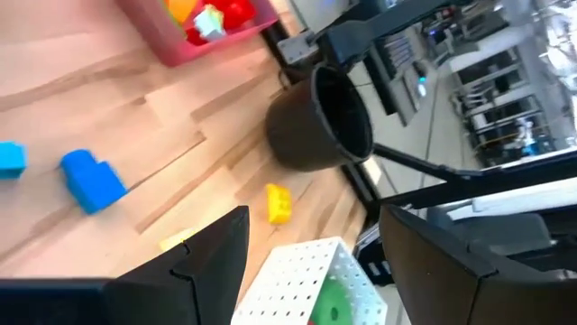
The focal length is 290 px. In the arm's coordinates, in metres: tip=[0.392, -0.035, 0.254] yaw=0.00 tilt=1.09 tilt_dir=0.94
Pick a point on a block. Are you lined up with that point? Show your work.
Block: at (13, 153)
Spot straight below the gripper: (88, 270)
Gap right in the picture ≈ -0.083 m
Gap up in the picture ≈ 0.079 m
Picture right, in the arm's axes = (cos(yaw), sin(yaw)) = (cos(0.00), sin(0.00)) = (1.000, 0.000)
Picture up, in the arm's axes = (-sin(yaw), cos(yaw)) = (0.000, 1.000)
Move = gap right × picture right + gap up × picture up = -0.083 × (1.000, 0.000) + 0.079 × (0.000, 1.000) = (-0.083, 0.079) m
New position = tip + move = (0.392, -0.035) + (-0.083, 0.079) = (0.309, 0.044) m
Distance to move = √((-0.083)² + 0.079²) = 0.115 m
Lined up (within 0.02 m)? 0.115 ≥ 0.02, so no
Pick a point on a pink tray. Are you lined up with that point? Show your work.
Pink tray: at (167, 35)
Spot straight below the gripper: (88, 270)
Gap right in the picture ≈ 0.003 m
Gap up in the picture ≈ 0.279 m
Picture right, in the arm's axes = (cos(yaw), sin(yaw)) = (cos(0.00), sin(0.00)) = (1.000, 0.000)
Picture up, in the arm's axes = (-sin(yaw), cos(yaw)) = (0.000, 1.000)
Move = gap right × picture right + gap up × picture up = 0.003 × (1.000, 0.000) + 0.279 × (0.000, 1.000) = (0.003, 0.279) m
New position = tip + move = (0.392, -0.035) + (0.003, 0.279) = (0.395, 0.244) m
Distance to move = √(0.003² + 0.279²) = 0.279 m
Lined up (within 0.02 m)? 0.279 ≥ 0.02, so no
